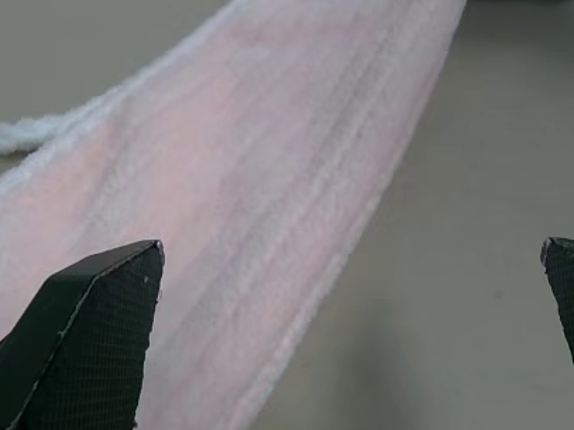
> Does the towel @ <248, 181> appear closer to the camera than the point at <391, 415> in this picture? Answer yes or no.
no
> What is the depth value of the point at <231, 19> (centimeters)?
25.9 centimeters
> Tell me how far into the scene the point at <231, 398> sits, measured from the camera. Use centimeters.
13.8 centimeters
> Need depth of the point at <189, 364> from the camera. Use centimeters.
14.3 centimeters
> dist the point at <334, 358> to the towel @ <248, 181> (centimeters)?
7.1 centimeters
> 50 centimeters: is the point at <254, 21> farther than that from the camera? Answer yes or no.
no
